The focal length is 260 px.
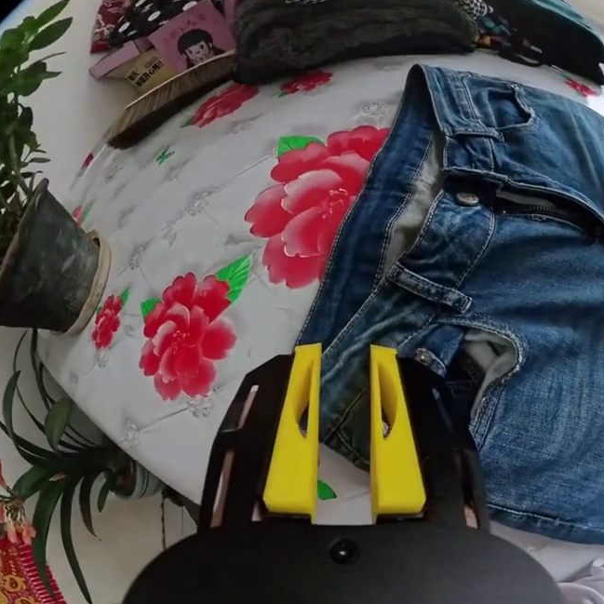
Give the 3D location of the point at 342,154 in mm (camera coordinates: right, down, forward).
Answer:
(38, -167, 271)

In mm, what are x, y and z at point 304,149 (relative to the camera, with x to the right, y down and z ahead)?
(-3, -184, 293)

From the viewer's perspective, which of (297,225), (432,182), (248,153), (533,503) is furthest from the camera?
(248,153)

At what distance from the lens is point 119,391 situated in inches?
11.15

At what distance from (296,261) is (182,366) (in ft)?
0.506

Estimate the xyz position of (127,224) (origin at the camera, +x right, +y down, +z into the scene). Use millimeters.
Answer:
(-305, -142, 405)

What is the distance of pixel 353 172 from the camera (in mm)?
256

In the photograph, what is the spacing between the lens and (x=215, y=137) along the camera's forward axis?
385 mm

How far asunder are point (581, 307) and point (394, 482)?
0.162m

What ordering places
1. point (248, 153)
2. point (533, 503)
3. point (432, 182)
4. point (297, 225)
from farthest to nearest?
point (248, 153)
point (297, 225)
point (432, 182)
point (533, 503)

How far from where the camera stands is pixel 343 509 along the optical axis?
0.506 ft

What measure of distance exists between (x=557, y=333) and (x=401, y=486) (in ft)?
0.476

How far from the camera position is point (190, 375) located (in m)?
0.246

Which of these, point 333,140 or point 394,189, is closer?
point 394,189

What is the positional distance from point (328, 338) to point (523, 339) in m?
0.137

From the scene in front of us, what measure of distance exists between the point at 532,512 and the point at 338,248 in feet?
0.818

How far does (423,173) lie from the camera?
0.209 meters

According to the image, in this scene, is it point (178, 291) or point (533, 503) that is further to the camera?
point (178, 291)

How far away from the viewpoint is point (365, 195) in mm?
228

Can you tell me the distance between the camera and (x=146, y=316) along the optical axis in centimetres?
30.4

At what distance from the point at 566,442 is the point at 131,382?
417 mm

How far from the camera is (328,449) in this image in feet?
0.573

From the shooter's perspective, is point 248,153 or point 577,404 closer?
point 577,404
